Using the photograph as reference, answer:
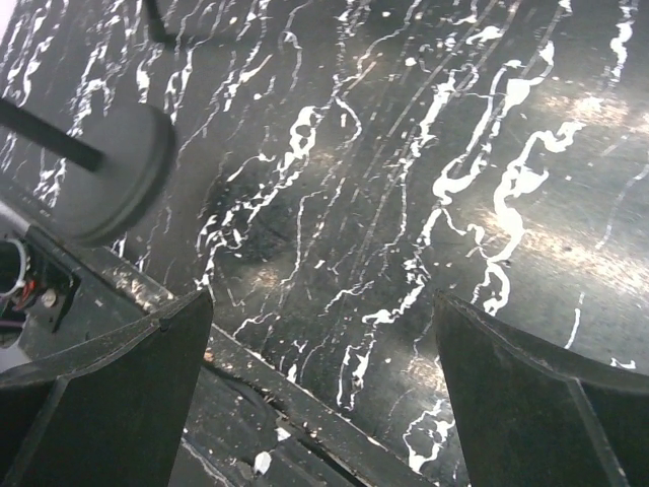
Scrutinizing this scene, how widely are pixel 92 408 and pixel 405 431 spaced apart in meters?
0.233

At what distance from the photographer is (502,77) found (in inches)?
10.46

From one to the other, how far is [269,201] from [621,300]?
0.251 metres

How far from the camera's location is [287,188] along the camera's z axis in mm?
327

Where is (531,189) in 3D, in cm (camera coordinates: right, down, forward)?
(13.1, -3.7, 25.0)

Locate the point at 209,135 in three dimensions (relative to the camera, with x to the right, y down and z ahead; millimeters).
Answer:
(-108, -105, 370)

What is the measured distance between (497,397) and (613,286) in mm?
182

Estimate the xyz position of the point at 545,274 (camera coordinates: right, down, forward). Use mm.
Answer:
(134, 16, 241)

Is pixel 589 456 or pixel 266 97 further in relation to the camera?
pixel 266 97

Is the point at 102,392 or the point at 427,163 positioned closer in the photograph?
the point at 102,392

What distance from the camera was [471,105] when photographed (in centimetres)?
27.2

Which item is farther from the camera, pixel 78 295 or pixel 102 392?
pixel 78 295

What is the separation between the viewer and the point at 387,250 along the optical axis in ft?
0.933

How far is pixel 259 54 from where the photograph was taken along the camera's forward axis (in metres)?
0.358

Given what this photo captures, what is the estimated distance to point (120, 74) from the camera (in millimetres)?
439

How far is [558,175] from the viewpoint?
0.801 ft

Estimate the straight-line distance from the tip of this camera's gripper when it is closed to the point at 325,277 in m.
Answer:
0.154

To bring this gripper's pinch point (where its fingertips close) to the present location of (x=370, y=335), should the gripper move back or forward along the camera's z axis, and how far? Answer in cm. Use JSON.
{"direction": "forward", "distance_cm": 13.3}

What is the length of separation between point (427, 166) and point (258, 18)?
22.1 centimetres

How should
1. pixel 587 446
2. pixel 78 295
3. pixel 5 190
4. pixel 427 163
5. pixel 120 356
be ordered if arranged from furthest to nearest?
pixel 5 190
pixel 78 295
pixel 427 163
pixel 120 356
pixel 587 446

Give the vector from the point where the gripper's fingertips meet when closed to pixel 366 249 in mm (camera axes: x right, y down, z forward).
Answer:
(32, -19, 142)

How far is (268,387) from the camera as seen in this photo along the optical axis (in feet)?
1.046

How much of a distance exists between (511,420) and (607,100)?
0.236 meters

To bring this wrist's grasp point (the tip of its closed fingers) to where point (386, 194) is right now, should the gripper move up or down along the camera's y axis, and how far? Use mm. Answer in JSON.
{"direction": "up", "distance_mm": 58}

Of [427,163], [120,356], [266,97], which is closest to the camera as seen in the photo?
[120,356]

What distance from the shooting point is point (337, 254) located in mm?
301

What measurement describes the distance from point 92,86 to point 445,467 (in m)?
0.520
